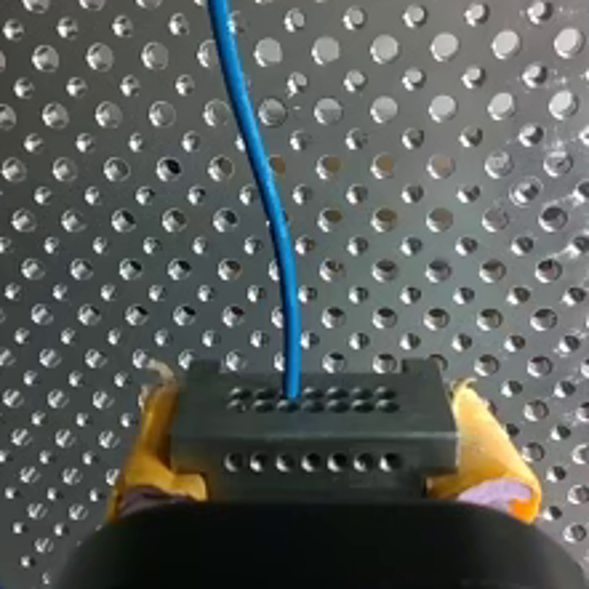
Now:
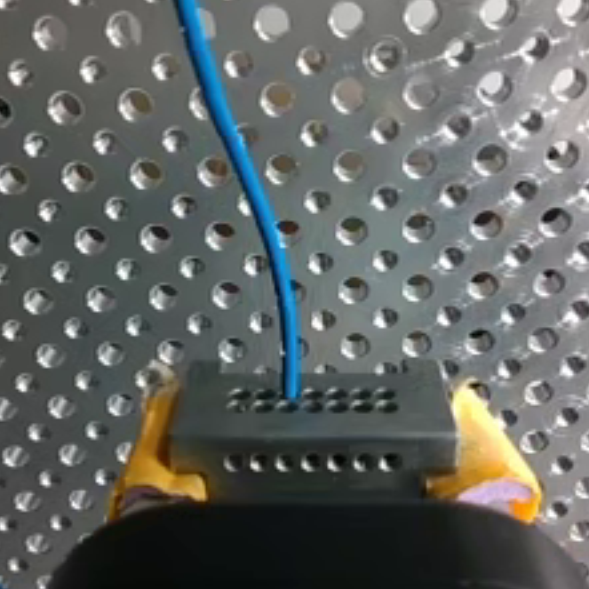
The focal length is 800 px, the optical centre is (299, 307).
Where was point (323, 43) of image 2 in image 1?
[478, 181]
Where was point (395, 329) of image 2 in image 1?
[518, 397]
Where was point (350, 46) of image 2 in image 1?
[499, 183]
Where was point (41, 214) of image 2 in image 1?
[248, 296]
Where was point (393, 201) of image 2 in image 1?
[523, 297]
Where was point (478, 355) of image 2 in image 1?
[585, 422]
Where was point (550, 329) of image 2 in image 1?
out of view
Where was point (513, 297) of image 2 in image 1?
out of view
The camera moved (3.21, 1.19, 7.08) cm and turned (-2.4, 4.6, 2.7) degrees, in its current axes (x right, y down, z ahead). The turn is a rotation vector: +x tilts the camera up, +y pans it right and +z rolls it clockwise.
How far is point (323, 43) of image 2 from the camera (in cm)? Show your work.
Same point in image 1: (478, 181)
Lens distortion: small
With the camera's turn undone = (478, 181) rotated by (2.4, -4.6, -2.7) degrees = (406, 142)
Parallax in y = 142 - 43 = 99 px
Pixels from centre = 142 - 307 = -165 px
Depth = (focal length · move down - pixels from centre · move ahead) / parallax = (800 · 1.19 - (-165) · 7.08) / 99 = (952 - (-1168.2)) / 99 = 2120.2 / 99 = 21.4 cm
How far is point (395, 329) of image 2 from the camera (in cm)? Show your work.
Same point in image 1: (518, 397)
Lens distortion: small
With the camera's turn undone = (518, 397) rotated by (2.4, -4.6, -2.7) degrees = (453, 353)
Parallax in x = 453 - 395 = 58 px
Pixels from centre = 453 - 299 = 154 px
Depth = (focal length · move right - pixels from centre · move ahead) / parallax = (800 · 3.21 - 154 · 7.08) / 58 = (2568 - 1090.32) / 58 = 1477.68 / 58 = 25.5 cm
